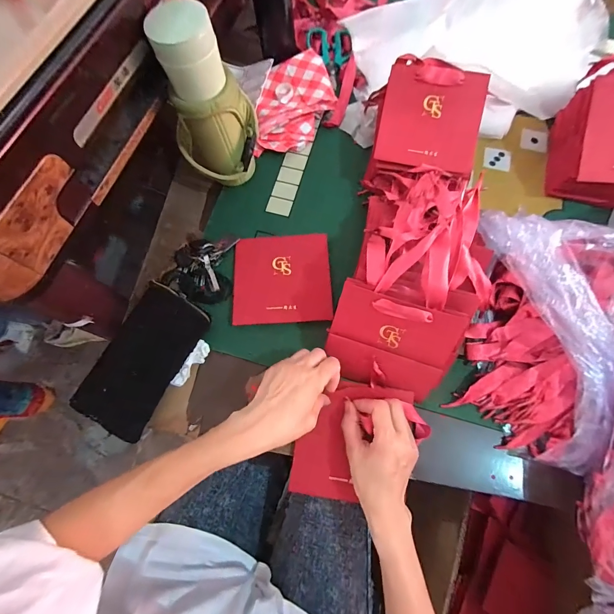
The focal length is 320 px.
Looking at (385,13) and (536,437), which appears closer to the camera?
(536,437)

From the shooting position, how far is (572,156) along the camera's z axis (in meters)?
0.475

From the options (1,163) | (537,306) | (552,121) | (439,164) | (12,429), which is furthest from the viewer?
(12,429)

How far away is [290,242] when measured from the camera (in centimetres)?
49.5

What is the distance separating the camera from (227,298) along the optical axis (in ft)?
1.536

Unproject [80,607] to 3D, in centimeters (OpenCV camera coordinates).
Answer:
(-19.6, 26.0, 27.8)

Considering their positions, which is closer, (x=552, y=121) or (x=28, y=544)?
(x=28, y=544)

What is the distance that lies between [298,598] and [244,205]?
543 millimetres

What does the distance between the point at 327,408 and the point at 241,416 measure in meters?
0.127

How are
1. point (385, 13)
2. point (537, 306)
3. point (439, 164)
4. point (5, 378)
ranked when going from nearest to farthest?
point (537, 306)
point (439, 164)
point (385, 13)
point (5, 378)

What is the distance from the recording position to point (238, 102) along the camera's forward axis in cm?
41.9

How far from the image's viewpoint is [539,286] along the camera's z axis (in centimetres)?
37.5

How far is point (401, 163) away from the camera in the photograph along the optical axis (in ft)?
1.549

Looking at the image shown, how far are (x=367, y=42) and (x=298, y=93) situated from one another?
0.629ft

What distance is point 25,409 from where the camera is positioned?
826 mm

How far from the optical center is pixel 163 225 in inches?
20.35

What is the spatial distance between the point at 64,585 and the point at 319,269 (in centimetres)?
41.3

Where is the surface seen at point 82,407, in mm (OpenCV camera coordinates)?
(-290, 130, 416)

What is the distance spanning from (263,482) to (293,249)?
0.363 meters

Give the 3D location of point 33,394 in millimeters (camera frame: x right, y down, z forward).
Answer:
(-709, 225, 832)

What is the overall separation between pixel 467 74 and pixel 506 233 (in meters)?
0.248

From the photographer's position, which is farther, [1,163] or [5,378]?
[5,378]

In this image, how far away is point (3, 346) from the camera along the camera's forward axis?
3.117ft
